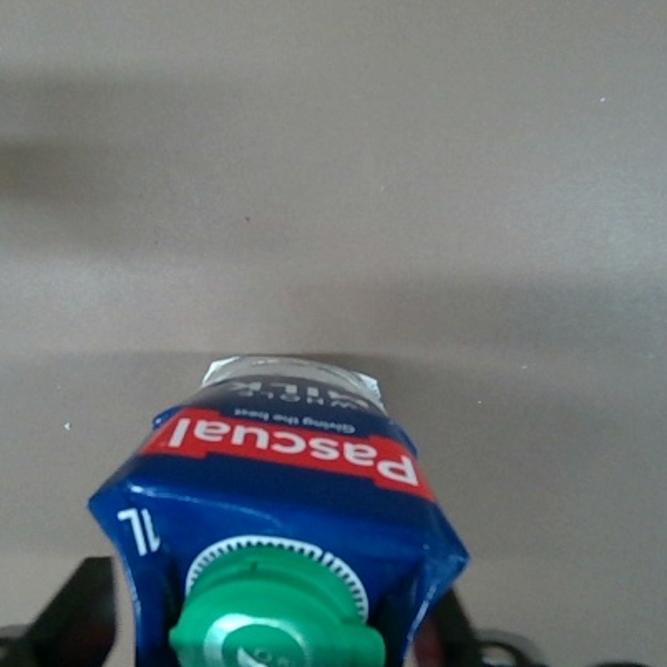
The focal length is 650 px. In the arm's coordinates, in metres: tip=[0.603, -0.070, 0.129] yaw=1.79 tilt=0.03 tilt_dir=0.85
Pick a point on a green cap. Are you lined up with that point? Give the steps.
Green cap: pixel (272, 641)
Where the gripper would land: (274, 470)
Offset right in the picture ≈ 0.005 m
Offset up in the picture ≈ 0.028 m (measured in the arm's xy plane; from this camera angle, the point appears below the landing spot)
Picture right, in the arm's axes = (cos(yaw), sin(yaw)) = (cos(1.79), sin(1.79)) = (-0.217, 0.976)
Picture up, in the arm's axes = (-sin(yaw), cos(yaw)) = (-0.976, -0.217)
Move = offset right · picture right + offset up · picture up = 0.005 · (-0.217, 0.976) + 0.028 · (-0.976, -0.217) = (-0.028, -0.001) m
New position = tip + move = (0.603, -0.070) + (-0.028, -0.001) = (0.575, -0.071) m
Distance to move = √((-0.028)² + (-0.001)²) = 0.028 m
Lined up (within 0.02 m)? 0.028 ≥ 0.02, so no
